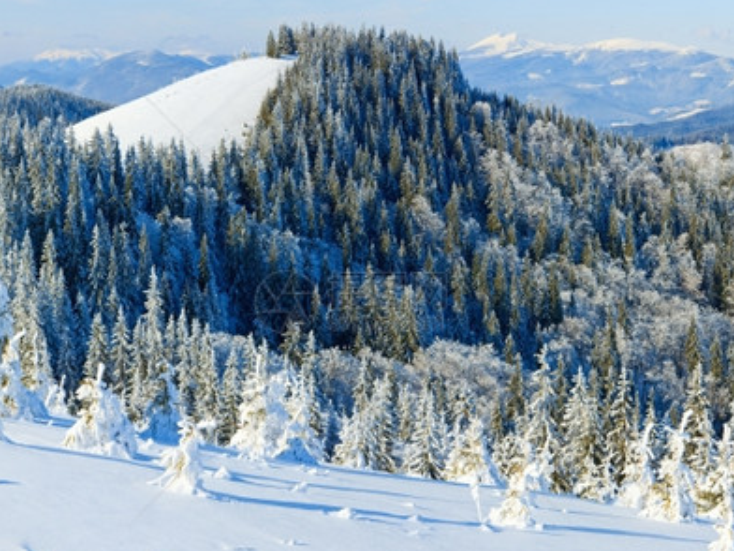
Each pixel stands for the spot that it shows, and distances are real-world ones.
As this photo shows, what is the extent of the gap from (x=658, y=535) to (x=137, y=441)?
561 inches

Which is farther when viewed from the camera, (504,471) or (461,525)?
(504,471)

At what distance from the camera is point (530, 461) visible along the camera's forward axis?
22.6 meters

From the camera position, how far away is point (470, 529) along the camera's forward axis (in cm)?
1984

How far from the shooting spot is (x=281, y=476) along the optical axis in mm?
23074

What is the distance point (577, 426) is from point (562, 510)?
54247 millimetres

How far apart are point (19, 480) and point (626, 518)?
1727cm

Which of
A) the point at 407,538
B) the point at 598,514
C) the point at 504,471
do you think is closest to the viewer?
the point at 407,538

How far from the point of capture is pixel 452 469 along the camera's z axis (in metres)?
52.2

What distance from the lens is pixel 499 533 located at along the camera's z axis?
20.0 meters

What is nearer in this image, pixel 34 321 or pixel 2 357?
pixel 2 357

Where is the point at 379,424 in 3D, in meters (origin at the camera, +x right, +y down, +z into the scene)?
(0.99, 12.33, 73.11)

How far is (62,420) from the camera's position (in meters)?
30.8

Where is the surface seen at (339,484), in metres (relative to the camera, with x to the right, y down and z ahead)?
(-0.73, 5.58, 23.54)

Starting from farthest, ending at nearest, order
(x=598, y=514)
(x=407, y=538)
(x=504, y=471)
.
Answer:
(x=504, y=471) > (x=598, y=514) > (x=407, y=538)

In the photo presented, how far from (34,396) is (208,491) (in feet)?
45.2

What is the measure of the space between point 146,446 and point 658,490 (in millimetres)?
20822

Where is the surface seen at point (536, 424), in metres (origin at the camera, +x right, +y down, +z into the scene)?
(14.04, 12.37, 73.58)

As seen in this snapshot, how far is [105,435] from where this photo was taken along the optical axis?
898 inches

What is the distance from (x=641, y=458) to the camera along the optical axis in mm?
43473

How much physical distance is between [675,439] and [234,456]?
631 inches

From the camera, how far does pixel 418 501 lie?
899 inches

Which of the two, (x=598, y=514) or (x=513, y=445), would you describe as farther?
(x=513, y=445)
